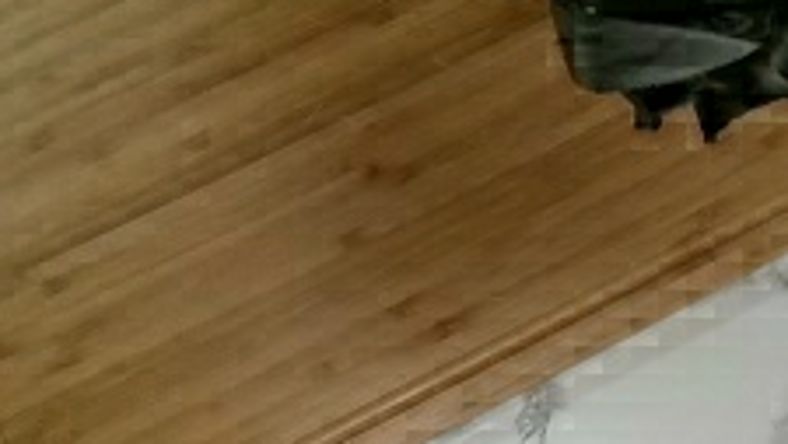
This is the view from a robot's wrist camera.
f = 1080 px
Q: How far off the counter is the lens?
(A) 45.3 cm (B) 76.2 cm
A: A
